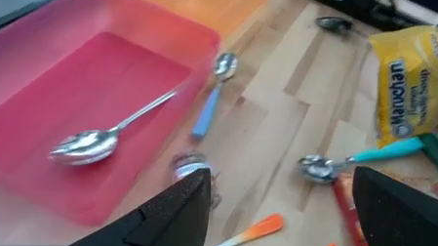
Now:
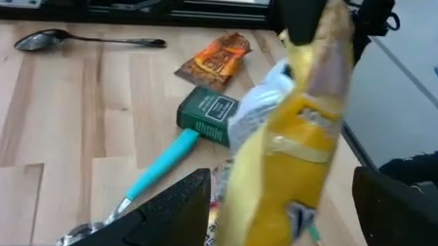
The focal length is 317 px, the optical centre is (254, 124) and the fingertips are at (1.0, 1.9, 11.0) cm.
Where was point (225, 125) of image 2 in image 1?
out of view
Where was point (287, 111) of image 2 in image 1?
out of view
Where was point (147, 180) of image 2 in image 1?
[372, 155]
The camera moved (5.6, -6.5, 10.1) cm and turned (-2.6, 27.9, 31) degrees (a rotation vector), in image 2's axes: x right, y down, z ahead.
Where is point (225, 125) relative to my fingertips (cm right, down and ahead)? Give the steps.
Match in image 1: out of view, so can't triangulate
Estimated depth ≈ 36.6 cm
Right of the camera = (x - centre x) · depth / focal length = (225 - 254) · 36.6 / 317 = -3.3 cm
Down from the camera = (y - centre y) · depth / focal length = (125 - 124) · 36.6 / 317 = 0.1 cm
Offset = (right, down, depth) - fingertips = (-3.3, 0.1, 36.6) - (1.0, 1.9, 11.0) = (-4.3, -1.8, 25.6) cm
Would closing now pinch that exact spot? no
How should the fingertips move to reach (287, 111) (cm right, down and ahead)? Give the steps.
Match in image 1: out of view, so can't triangulate
Estimated depth ≈ 10.3 cm
Right of the camera = (x - centre x) · depth / focal length = (287 - 254) · 10.3 / 317 = 1.1 cm
Down from the camera = (y - centre y) · depth / focal length = (111 - 124) · 10.3 / 317 = -0.4 cm
Offset = (right, down, depth) - fingertips = (1.1, -0.4, 10.3) - (1.0, 1.9, 11.0) = (0.1, -2.3, -0.7) cm
Would closing now pinch that exact spot? no
